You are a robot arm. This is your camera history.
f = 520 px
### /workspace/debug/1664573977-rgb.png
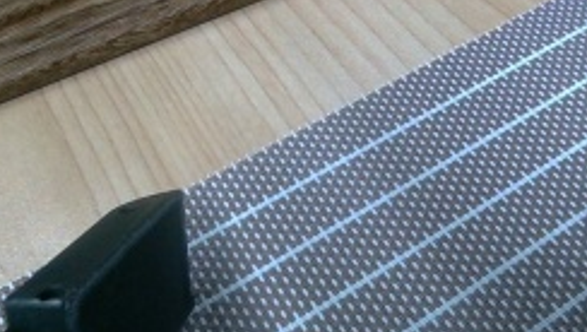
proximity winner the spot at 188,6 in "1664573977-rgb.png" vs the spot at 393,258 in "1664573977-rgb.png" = the spot at 393,258 in "1664573977-rgb.png"
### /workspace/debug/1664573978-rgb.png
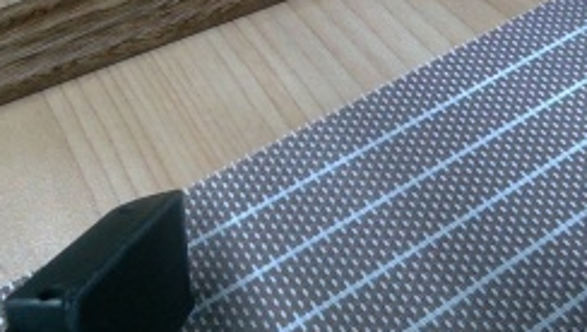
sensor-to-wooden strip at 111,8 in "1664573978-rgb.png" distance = 14.0 cm
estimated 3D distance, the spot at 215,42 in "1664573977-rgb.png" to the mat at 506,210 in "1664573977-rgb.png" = 8.2 cm
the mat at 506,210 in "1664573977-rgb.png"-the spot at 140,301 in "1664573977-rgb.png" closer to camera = the spot at 140,301 in "1664573977-rgb.png"
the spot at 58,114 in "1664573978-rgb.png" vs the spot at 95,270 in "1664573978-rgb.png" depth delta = 6.2 cm
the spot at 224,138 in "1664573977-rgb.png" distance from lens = 12.2 cm
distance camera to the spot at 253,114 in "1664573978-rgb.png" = 12.5 cm
